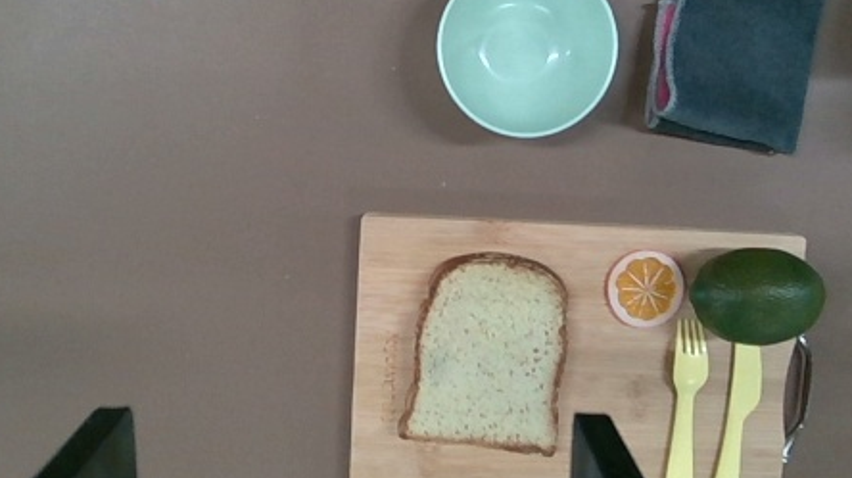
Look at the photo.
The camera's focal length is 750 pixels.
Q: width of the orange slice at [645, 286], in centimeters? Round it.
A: Around 6 centimeters
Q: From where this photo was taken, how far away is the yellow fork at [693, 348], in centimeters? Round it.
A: Around 54 centimeters
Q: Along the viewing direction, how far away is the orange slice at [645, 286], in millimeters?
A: Around 540 millimeters
